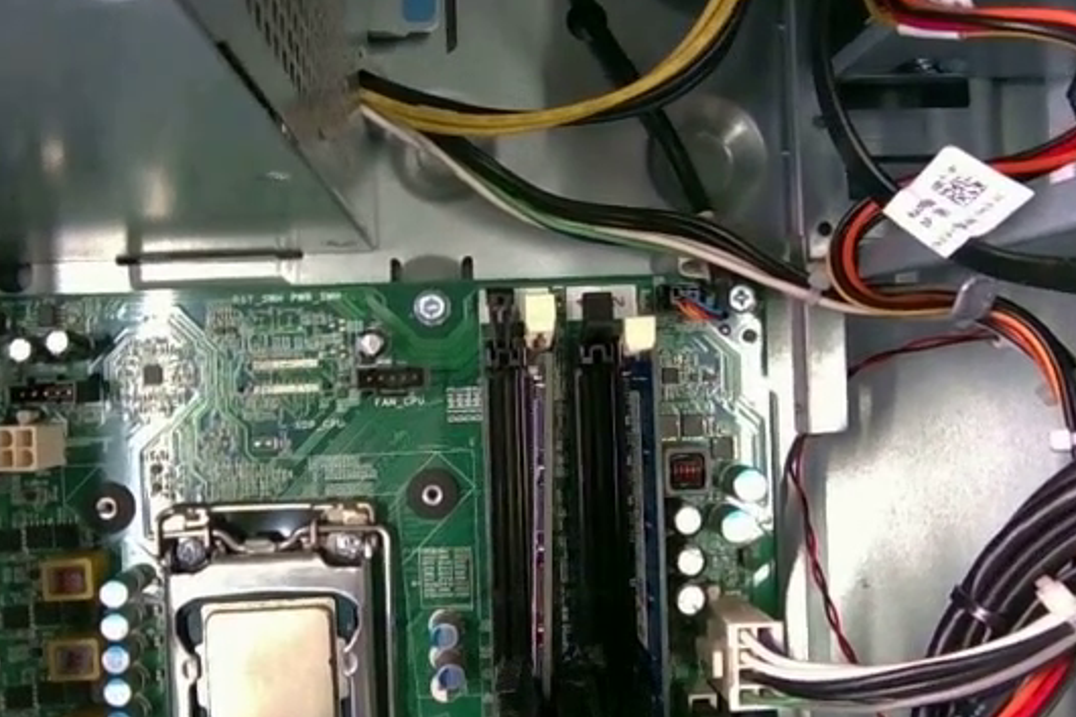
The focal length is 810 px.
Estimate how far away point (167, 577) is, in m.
0.181
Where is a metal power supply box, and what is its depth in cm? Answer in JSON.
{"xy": [49, 66], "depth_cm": 7.5}
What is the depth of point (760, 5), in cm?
20.0
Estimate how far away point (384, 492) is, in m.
0.187
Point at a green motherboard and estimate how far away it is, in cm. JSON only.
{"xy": [254, 388], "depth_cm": 18.6}
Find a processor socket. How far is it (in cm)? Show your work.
Location: (271, 661)
Edges: (202, 671), (338, 671)
Size in pixels = 338 − 202 = 136 px
Actual size ≈ 3.0 cm
Distance = focal length × actual size ÷ size in pixels = 810 × 3.0 ÷ 136 = 17.9 cm
